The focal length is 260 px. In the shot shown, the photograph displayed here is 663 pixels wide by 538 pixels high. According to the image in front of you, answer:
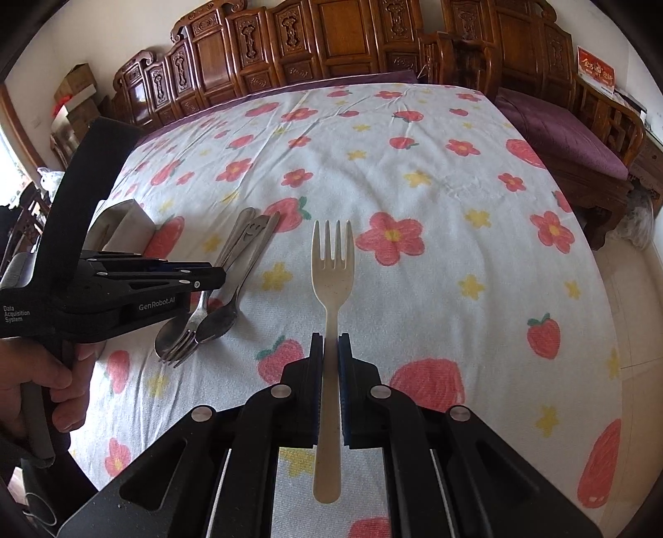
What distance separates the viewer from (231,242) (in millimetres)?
233

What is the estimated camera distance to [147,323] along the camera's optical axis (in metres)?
0.103

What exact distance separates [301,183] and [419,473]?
0.887ft

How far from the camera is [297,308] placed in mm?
184

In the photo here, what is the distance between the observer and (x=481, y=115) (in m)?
0.313

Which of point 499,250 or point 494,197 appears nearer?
point 499,250

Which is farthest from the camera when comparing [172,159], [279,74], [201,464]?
[279,74]

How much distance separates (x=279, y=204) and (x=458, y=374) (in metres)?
0.222

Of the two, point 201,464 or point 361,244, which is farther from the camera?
point 361,244

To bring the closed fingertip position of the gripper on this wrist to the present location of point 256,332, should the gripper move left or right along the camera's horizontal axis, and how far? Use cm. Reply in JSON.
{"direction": "left", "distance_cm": 5.5}

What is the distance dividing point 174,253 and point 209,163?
0.636 ft

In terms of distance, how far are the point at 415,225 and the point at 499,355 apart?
0.125 m

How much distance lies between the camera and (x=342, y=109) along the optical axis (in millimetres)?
373

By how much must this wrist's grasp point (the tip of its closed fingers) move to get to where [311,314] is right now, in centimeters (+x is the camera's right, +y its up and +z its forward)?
(-1.4, 1.1, 5.0)

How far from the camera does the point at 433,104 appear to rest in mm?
348

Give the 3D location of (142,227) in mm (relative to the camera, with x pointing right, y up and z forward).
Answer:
(-239, 66, 256)

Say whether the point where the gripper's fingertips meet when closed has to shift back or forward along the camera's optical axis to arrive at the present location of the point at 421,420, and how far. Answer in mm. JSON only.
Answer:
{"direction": "back", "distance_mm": 65}

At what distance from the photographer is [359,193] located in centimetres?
23.8

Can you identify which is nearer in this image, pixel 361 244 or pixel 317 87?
pixel 361 244

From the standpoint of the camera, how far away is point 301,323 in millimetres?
177

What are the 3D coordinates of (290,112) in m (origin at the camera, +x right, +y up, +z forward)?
(-0.076, 0.316, 0.406)

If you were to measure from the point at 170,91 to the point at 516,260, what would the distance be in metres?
1.800

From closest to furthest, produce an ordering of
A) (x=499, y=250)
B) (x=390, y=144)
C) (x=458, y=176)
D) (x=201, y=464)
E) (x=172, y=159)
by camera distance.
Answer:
1. (x=201, y=464)
2. (x=499, y=250)
3. (x=458, y=176)
4. (x=390, y=144)
5. (x=172, y=159)

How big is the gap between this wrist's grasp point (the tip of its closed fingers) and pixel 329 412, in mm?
36

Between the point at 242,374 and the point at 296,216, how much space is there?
0.149m

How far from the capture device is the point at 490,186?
0.713ft

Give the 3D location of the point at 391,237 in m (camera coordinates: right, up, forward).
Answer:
(0.050, 0.034, 0.202)
